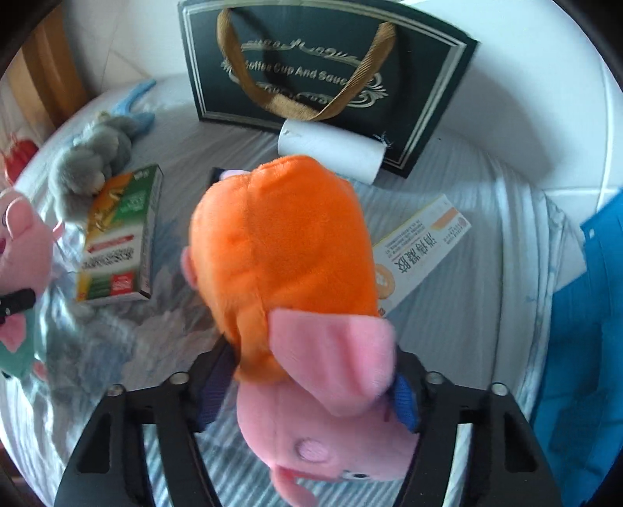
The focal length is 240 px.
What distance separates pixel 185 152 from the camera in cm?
23.0

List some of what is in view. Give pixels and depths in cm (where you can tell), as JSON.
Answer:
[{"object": "white roll", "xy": [330, 152], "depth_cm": 20.6}, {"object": "long white box", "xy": [420, 249], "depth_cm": 17.6}, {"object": "green medicine box", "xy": [121, 237], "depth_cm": 16.3}, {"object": "orange dress", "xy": [284, 249], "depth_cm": 9.7}, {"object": "black gift bag", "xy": [322, 78], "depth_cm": 16.6}, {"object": "blue crate", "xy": [583, 331]}]

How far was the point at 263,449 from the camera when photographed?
0.275ft

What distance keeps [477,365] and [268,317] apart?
19.6 cm

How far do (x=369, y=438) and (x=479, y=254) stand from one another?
221mm

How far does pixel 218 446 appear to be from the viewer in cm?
13.1

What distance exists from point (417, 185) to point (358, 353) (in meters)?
0.22

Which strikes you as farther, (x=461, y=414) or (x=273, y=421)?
(x=273, y=421)

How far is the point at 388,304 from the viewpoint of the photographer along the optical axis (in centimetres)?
15.8

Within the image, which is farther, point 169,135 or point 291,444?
point 169,135

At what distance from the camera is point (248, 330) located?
3.72 inches

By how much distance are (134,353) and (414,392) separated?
19.8 cm

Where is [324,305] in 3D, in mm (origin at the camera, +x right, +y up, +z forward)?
(7, -16, 98)

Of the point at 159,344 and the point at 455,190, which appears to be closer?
the point at 159,344

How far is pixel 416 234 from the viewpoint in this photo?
18.0 cm

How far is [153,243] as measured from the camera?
18.5 centimetres

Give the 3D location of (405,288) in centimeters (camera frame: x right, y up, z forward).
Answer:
(7.1, -1.6, 16.4)

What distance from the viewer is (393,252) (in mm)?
173
